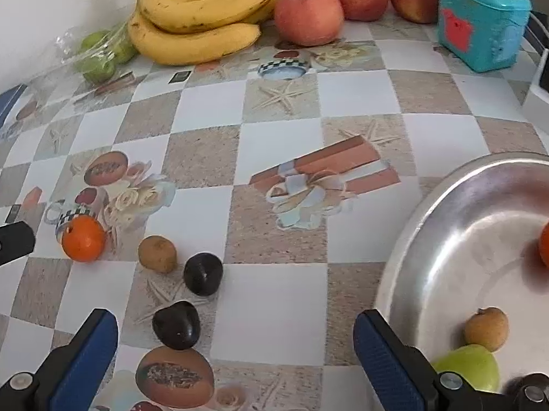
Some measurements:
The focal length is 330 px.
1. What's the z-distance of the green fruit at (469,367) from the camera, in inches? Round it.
5 in
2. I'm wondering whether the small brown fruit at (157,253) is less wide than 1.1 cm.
no
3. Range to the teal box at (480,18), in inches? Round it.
7 in
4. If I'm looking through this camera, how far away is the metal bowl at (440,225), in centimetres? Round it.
17 cm
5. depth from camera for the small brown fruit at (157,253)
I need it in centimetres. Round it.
21 cm
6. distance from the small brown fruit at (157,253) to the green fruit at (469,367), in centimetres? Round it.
19 cm
